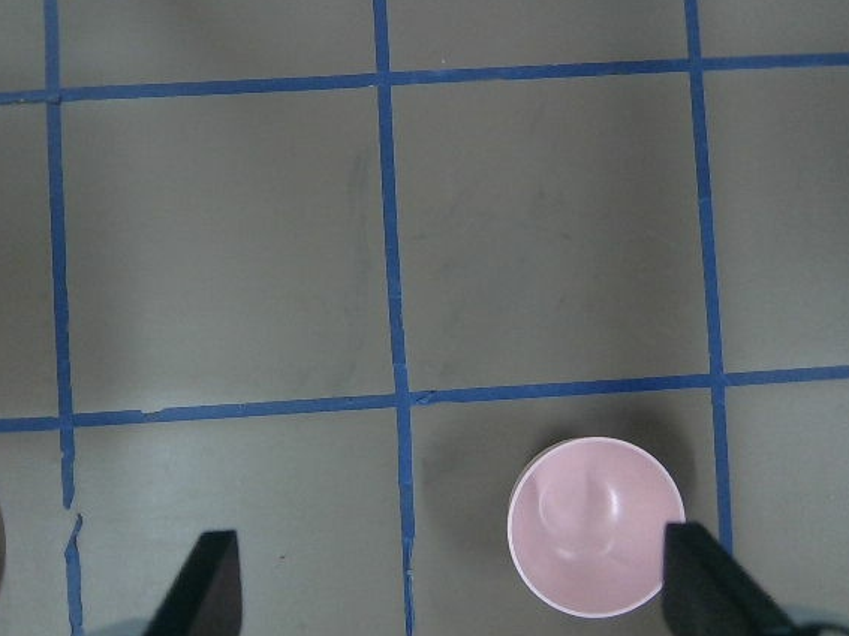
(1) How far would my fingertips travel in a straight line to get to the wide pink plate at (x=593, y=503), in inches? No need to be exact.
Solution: 15
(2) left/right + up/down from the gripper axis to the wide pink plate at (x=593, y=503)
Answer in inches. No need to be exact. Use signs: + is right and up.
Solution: 5, -5
